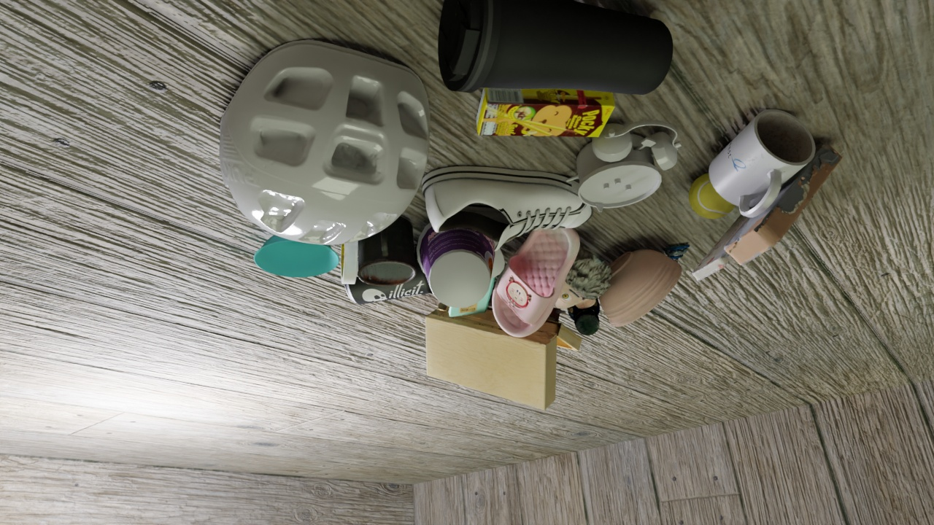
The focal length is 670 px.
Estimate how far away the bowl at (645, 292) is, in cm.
113.1
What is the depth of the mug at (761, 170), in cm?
83.6
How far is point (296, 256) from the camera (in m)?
0.965
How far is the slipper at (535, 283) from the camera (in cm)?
104.6
